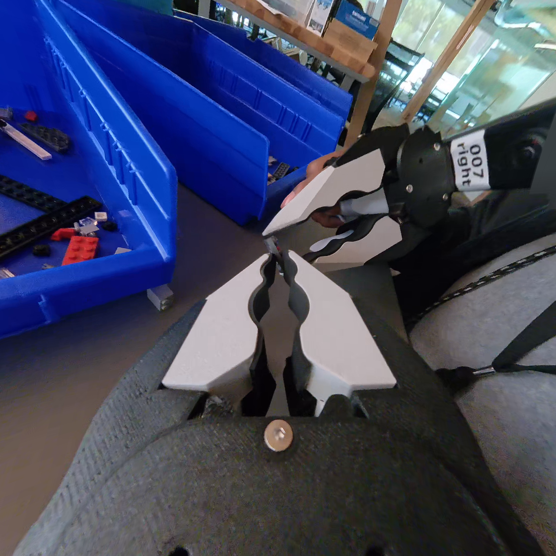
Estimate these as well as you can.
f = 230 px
Prompt: i need the depth for point <510, 287>
Response: 20 centimetres.

Prompt: Of the two, point <433, 121> and point <215, 176>, which is closest to the camera?
Response: Point <215, 176>.

Prompt: Is point <62, 269> in front of point <442, 115>, as seen from the camera?
Response: Yep.

Prompt: Are the camera and point <276, 207> separated by more than 70 centimetres?
Response: Nope.

Prompt: Checking: how far is point <447, 26> from point <276, 207>?
Response: 690 centimetres.

Prompt: If you measured straight from point <215, 176> to point <62, 269> with a ruler, what would you get?
Response: 16 centimetres.

Prompt: Looking at this photo, what's the depth of point <447, 26>?
Response: 434 centimetres.

Prompt: What distance is there between point <442, 115> and point <433, 121>?
Response: 15 centimetres.

